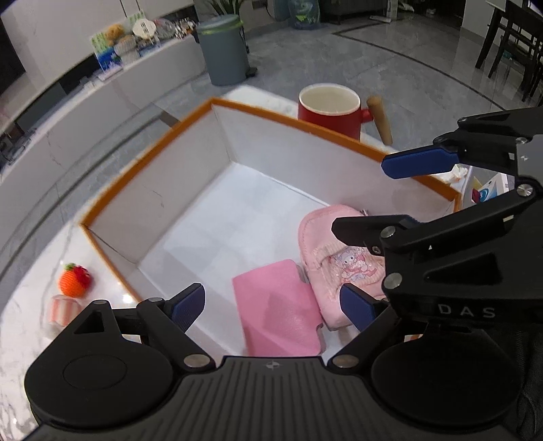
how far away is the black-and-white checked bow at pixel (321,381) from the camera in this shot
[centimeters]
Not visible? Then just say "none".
none
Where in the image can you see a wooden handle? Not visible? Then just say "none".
(379,120)
